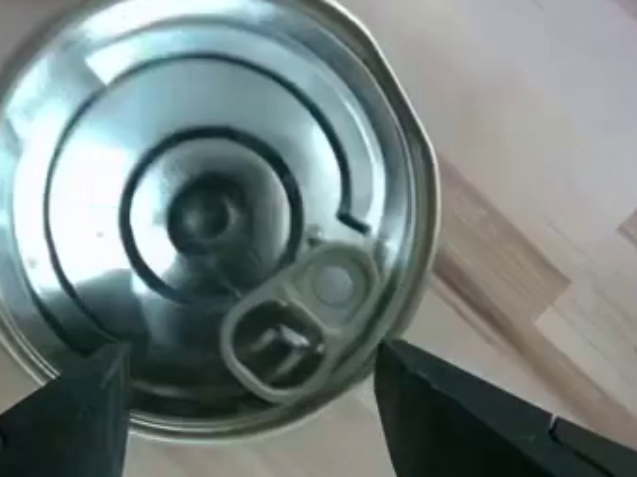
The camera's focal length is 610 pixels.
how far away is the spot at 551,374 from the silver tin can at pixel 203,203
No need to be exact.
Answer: 101 mm
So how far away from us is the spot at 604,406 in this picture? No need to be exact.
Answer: 172 mm
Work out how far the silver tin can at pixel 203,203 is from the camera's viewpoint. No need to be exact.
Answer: 136 mm
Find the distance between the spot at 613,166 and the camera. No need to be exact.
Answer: 168 mm
